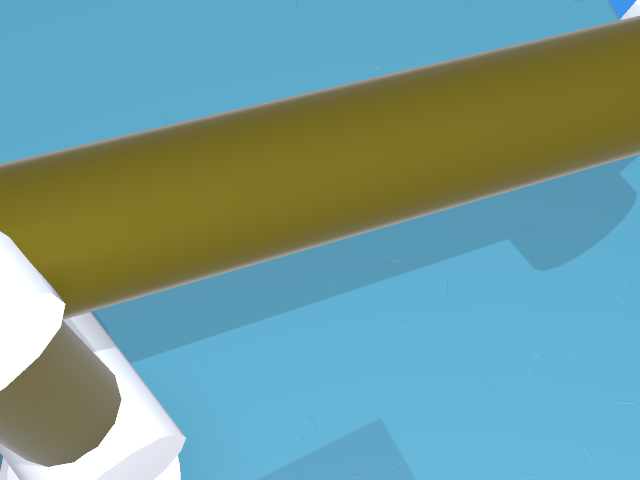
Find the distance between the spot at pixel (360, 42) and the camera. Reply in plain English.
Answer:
The image puts the spot at pixel (360, 42) at a depth of 88.8 cm.
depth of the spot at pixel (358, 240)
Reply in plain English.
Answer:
The camera sees the spot at pixel (358, 240) at a depth of 84.3 cm.
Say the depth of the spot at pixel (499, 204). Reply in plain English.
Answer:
The spot at pixel (499, 204) lies at roughly 85.5 cm from the camera.
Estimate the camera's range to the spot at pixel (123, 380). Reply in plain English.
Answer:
In this image, the depth of the spot at pixel (123, 380) is roughly 65.1 cm.
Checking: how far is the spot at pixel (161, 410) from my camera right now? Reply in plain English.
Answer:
The spot at pixel (161, 410) lies at roughly 65.5 cm from the camera.
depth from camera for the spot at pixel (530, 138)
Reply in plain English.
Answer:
The distance between the lens and the spot at pixel (530, 138) is 54.2 cm.
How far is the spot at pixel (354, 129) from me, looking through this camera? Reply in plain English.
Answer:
Relative to the camera, the spot at pixel (354, 129) sits at a depth of 51.0 cm.
